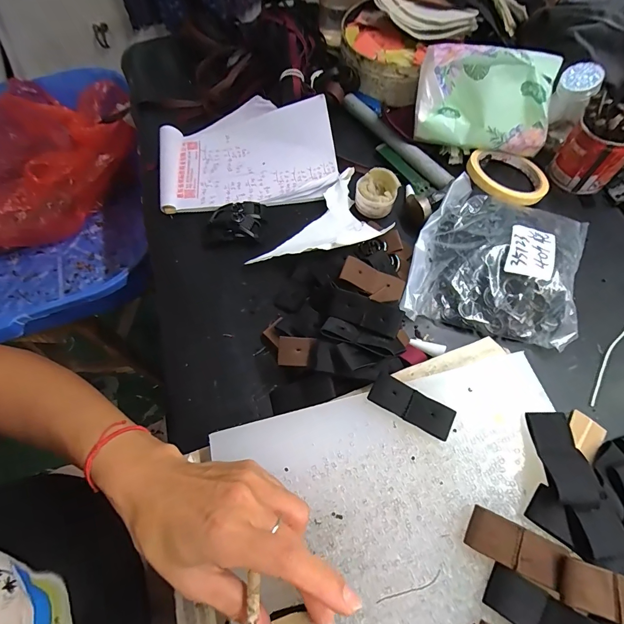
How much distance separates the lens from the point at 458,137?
412 mm

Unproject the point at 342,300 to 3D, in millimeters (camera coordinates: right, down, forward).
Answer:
(26, -10, 304)

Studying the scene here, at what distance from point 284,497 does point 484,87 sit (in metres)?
0.439

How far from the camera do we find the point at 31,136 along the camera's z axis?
73.3 centimetres

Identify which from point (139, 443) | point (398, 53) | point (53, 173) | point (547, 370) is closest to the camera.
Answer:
point (139, 443)

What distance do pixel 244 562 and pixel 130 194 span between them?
0.741 meters

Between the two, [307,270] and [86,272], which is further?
[86,272]

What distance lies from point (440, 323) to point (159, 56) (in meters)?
0.620

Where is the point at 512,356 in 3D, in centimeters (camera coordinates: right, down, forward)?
(16.2, 3.6, 28.3)

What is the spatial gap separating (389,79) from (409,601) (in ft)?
1.786

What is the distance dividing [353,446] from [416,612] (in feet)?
0.335

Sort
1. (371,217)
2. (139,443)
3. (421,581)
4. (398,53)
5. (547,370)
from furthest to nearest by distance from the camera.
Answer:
(398,53) → (371,217) → (547,370) → (139,443) → (421,581)

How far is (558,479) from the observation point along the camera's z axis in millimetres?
230

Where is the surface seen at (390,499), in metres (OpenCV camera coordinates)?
(0.055, 0.131, 0.243)

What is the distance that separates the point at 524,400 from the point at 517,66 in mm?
338

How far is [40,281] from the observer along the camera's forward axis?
2.379ft

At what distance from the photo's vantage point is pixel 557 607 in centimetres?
20.4

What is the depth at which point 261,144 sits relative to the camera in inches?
17.89

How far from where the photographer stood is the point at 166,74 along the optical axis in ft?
2.022

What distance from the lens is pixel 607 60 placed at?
14.90 inches

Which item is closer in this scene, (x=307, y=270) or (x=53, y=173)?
(x=307, y=270)

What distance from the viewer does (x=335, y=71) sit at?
462 millimetres

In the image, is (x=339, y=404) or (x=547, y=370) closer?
(x=339, y=404)
